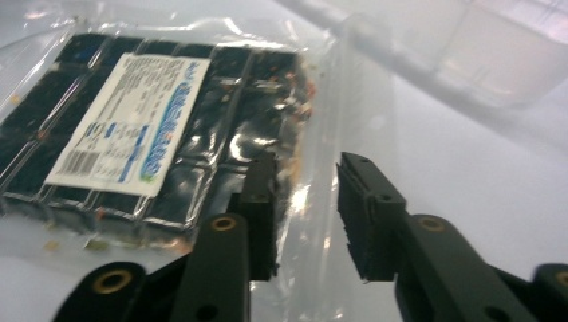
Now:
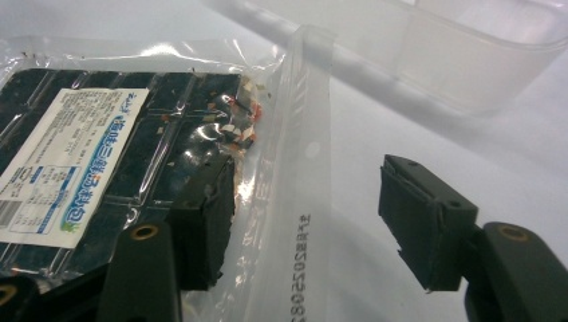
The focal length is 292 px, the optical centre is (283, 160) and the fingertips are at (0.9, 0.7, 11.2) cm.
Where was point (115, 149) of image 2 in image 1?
[184, 112]
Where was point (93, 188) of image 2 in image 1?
[166, 145]
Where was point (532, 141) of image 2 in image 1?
[559, 133]
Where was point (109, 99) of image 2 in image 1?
[172, 67]
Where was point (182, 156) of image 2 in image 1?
[249, 123]
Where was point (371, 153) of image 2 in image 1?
[415, 134]
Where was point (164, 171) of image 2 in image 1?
[232, 135]
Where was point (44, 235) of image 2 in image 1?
[125, 184]
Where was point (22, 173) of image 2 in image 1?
[95, 128]
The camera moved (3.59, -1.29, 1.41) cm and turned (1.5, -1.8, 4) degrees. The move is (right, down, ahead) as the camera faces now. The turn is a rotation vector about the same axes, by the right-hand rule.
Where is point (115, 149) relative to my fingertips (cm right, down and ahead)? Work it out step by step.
Same point in image 1: (184, 112)
Lens distortion: small
Corrected for the turn = (184, 112) rotated by (-1.5, 1.8, -4) degrees = (192, 127)
Parallax in x = 192 - 115 = 77 px
Pixels from centre = 192 - 283 = -91 px
Depth = (focal length * move right - pixels from centre * move ahead) / parallax = (292 * 3.59 - (-91) * 1.41) / 77 = (1048.28 - (-128.31)) / 77 = 1176.59 / 77 = 15.3 cm
Right of the camera = (x - centre x) * depth / focal length = (115 - 283) * 15.3 / 292 = -8.8 cm
Down from the camera = (y - centre y) * depth / focal length = (149 - 160) * 15.3 / 292 = -0.6 cm
From the fingertips = (right, down, depth) - fingertips = (-8.8, -0.6, 15.3) - (0.9, 0.7, 11.2) = (-9.7, -1.3, 4.1) cm
Between the fingers? no
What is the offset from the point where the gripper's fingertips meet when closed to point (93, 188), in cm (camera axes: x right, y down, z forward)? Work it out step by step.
Same point in image 1: (166, 145)
Lens distortion: small
Corrected for the turn = (166, 145) rotated by (-1.5, 1.8, -4) degrees = (176, 161)
Parallax in x = 176 - 93 = 83 px
Pixels from centre = 176 - 283 = -107 px
Depth = (focal length * move right - pixels from centre * move ahead) / parallax = (292 * 3.59 - (-107) * 1.41) / 83 = (1048.28 - (-150.87)) / 83 = 1199.15 / 83 = 14.4 cm
Right of the camera = (x - centre x) * depth / focal length = (93 - 283) * 14.4 / 292 = -9.4 cm
Down from the camera = (y - centre y) * depth / focal length = (188 - 160) * 14.4 / 292 = 1.4 cm
From the fingertips = (right, down, depth) - fingertips = (-9.4, 1.4, 14.4) - (0.9, 0.7, 11.2) = (-10.3, 0.7, 3.2) cm
Between the fingers? no
